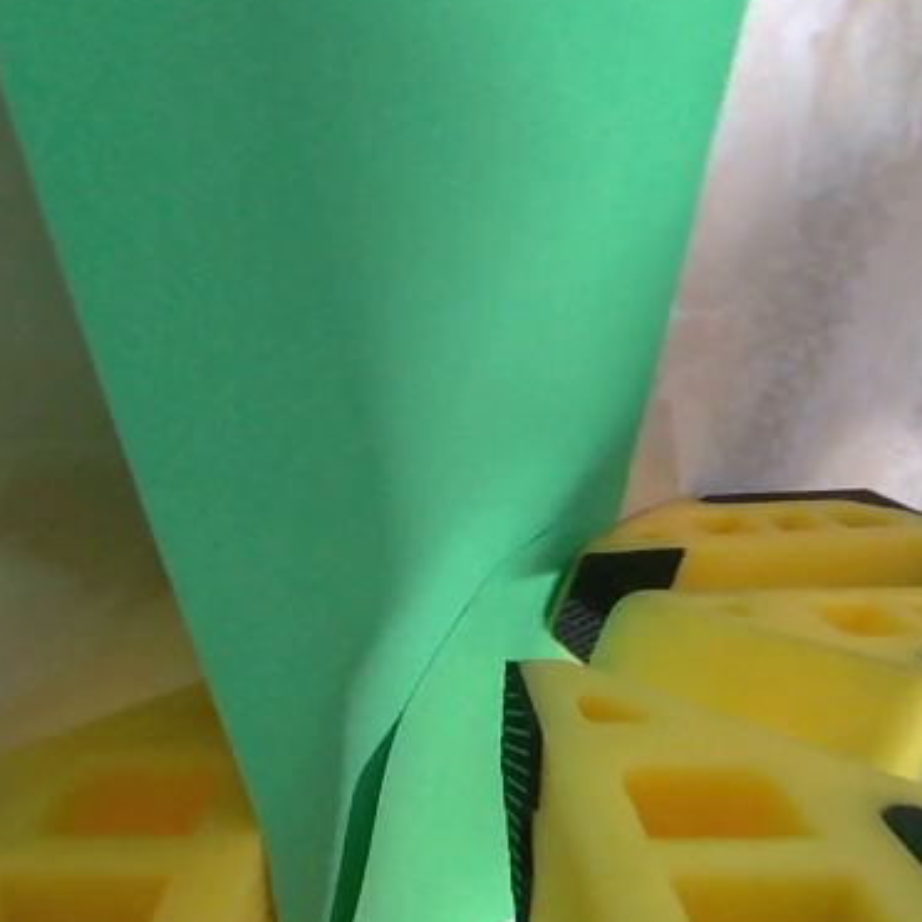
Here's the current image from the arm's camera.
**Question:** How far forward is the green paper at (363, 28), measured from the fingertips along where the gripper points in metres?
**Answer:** 0.011 m

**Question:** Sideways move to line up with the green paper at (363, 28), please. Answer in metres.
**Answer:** left by 0.005 m

